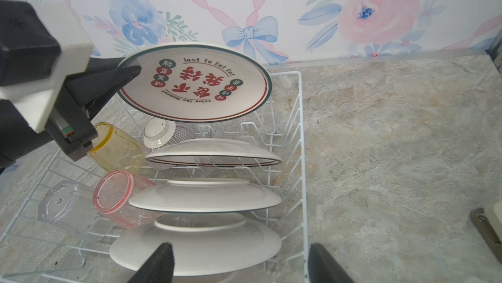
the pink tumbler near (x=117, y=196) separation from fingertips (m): 0.28
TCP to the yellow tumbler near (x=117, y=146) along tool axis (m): 0.28
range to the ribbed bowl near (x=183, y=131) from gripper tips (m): 0.35
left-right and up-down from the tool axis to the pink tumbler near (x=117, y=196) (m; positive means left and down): (0.18, 0.13)
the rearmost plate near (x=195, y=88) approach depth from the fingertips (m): 0.23
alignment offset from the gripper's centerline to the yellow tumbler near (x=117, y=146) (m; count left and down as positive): (0.22, 0.11)
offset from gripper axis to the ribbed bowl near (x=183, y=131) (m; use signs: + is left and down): (0.11, 0.10)
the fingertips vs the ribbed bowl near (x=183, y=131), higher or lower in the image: lower
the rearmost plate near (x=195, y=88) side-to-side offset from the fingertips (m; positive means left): 0.06
